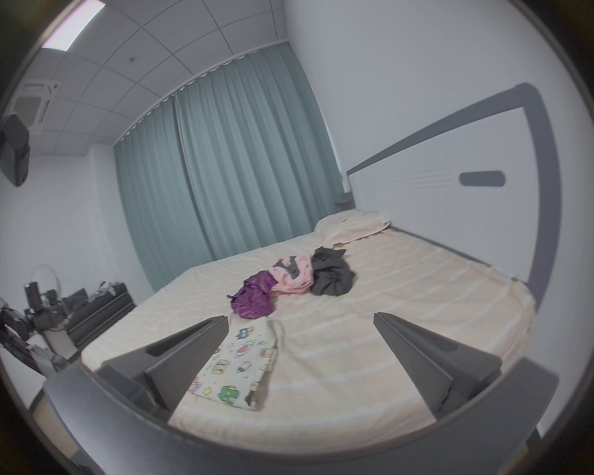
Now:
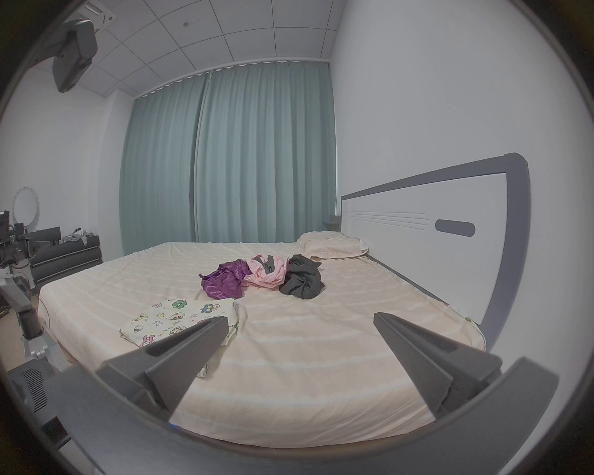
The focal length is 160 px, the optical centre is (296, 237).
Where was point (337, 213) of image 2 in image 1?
[347, 190]
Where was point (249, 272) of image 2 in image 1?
[275, 282]
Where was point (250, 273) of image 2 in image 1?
[275, 282]
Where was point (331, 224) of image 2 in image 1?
[344, 203]
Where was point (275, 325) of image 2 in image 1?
[315, 335]
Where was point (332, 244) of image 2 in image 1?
[351, 225]
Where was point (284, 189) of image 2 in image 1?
[286, 182]
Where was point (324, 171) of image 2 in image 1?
[321, 151]
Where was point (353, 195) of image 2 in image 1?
[358, 167]
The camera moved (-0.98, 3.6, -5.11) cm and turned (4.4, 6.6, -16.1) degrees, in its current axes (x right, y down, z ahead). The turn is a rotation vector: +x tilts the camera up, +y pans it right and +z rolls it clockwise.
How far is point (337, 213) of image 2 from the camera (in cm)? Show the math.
In image 1: (347, 190)
Lens distortion: small
With the camera's turn undone = (347, 190) rotated by (-4.4, -6.6, 16.1) degrees = (336, 217)
Parallax in y = 217 − 213 = 4 px, too small to triangulate
Depth ≈ 184.0 cm
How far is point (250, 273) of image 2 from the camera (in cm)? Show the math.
In image 1: (275, 282)
Lens distortion: small
With the camera's turn undone = (275, 282) rotated by (-4.4, -6.6, 16.1) degrees = (241, 286)
Parallax in y = 286 − 273 = 13 px
Pixels from centre = 286 − 237 = 49 px
Depth = (focal length × move down − pixels from centre × move ahead) ÷ parallax = (160 × 3.6 − 49 × (-5.11)) ÷ 13 = (576 − (-250.39)) ÷ 13 = 826.39 ÷ 13 = 63.6 cm
